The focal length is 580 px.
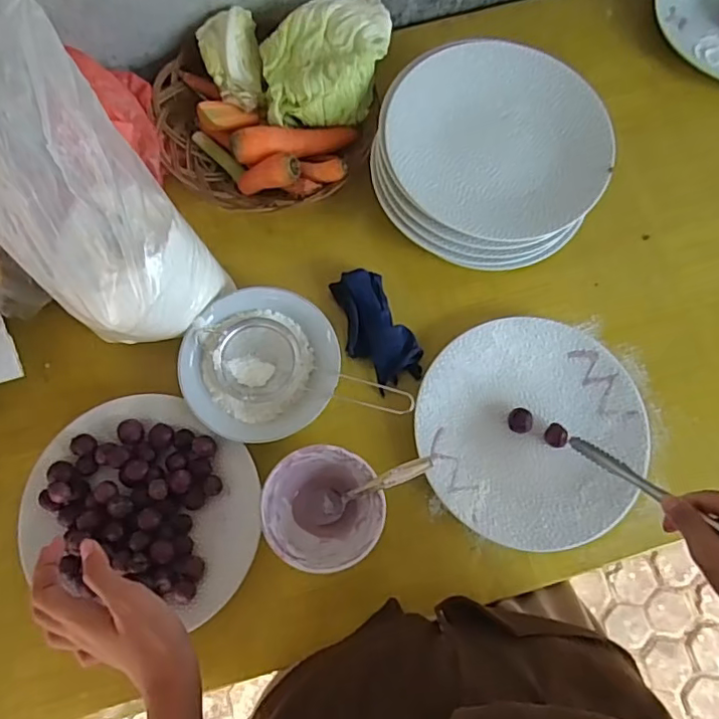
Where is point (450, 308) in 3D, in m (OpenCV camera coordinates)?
(0.088, -0.050, 0.570)

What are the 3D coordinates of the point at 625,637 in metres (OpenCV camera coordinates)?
(0.561, 0.585, 1.242)

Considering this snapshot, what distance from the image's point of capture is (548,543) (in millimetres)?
494

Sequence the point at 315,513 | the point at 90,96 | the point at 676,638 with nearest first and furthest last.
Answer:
the point at 90,96 < the point at 315,513 < the point at 676,638

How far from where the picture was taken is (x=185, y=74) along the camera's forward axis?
1.957ft

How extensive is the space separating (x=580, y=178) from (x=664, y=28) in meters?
0.288

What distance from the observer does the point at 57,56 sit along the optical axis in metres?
0.318

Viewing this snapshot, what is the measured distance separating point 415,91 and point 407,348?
23.8cm

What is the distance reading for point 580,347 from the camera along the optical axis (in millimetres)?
541

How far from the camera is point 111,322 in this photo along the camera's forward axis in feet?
1.508

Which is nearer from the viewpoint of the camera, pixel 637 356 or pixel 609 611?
pixel 637 356

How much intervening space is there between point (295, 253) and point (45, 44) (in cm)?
29.9

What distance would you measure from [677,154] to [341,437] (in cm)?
46.3

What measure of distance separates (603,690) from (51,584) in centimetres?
37.9

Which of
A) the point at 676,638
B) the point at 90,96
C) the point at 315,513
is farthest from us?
the point at 676,638

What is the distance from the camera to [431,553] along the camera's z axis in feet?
1.658

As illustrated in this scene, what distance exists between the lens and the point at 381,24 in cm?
55.1

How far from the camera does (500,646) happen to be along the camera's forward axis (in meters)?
0.376

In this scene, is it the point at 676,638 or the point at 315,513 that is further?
the point at 676,638

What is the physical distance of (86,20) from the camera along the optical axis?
546mm

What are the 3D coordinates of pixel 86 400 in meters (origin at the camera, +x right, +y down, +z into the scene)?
(-0.265, 0.040, 0.554)

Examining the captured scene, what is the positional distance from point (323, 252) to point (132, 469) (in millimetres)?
272

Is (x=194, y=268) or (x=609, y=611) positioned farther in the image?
(x=609, y=611)
